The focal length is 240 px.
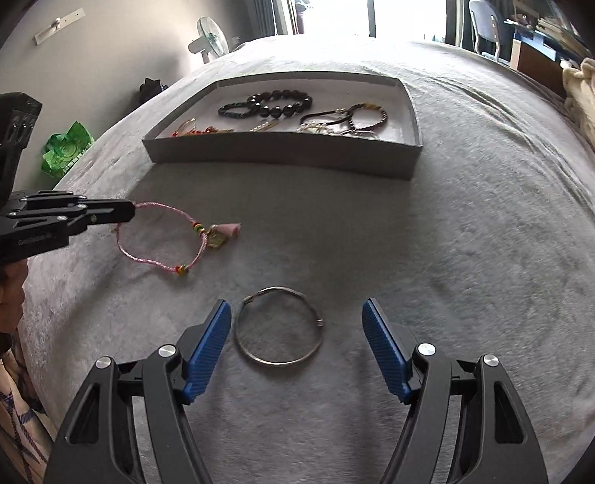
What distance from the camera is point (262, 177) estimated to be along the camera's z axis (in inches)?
7.83

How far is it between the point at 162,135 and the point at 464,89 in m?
0.534

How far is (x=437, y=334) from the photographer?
0.109 m

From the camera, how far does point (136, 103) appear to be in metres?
1.100

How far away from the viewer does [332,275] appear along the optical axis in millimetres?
140

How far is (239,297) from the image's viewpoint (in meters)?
0.138

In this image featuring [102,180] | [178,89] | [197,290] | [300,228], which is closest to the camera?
[197,290]

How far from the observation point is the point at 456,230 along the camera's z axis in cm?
14.4

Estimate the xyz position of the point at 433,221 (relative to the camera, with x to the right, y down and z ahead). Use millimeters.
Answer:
(98, -15, 151)

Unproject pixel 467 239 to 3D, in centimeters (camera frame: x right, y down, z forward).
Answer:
(12.2, -0.2, 13.9)

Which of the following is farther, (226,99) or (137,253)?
(226,99)

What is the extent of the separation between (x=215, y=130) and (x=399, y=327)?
0.922 feet

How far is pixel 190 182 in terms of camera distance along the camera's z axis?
0.684 feet

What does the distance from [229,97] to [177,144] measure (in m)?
0.192

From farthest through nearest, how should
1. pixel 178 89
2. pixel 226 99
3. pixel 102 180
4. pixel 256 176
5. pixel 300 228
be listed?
pixel 178 89
pixel 226 99
pixel 102 180
pixel 256 176
pixel 300 228

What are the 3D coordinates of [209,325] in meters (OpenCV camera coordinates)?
(-0.037, 0.035, 0.090)

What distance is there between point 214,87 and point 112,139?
0.836 ft

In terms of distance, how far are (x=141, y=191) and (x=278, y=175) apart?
0.156m

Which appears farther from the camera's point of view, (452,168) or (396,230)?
(452,168)

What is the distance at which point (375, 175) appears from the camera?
18.5 cm

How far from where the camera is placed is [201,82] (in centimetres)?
45.4

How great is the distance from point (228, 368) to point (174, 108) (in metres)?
0.471
